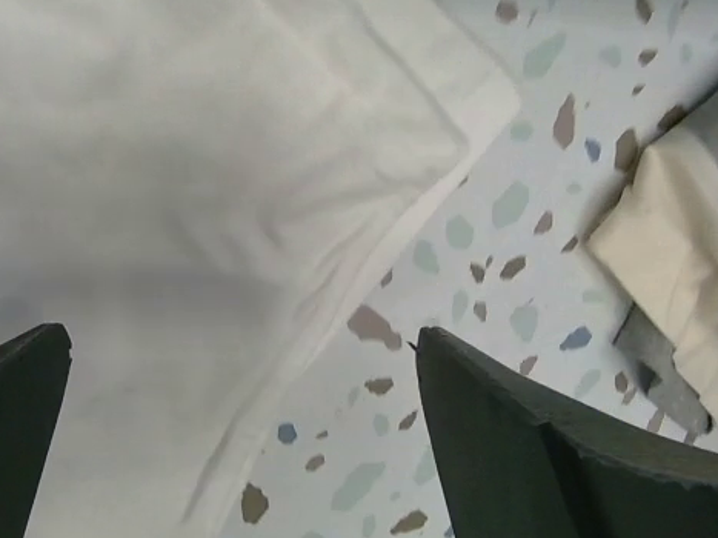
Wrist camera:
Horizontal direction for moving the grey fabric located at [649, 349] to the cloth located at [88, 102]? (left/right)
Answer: left
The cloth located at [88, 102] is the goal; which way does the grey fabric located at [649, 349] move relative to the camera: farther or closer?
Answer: closer
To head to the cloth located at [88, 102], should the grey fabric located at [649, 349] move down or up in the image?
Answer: up
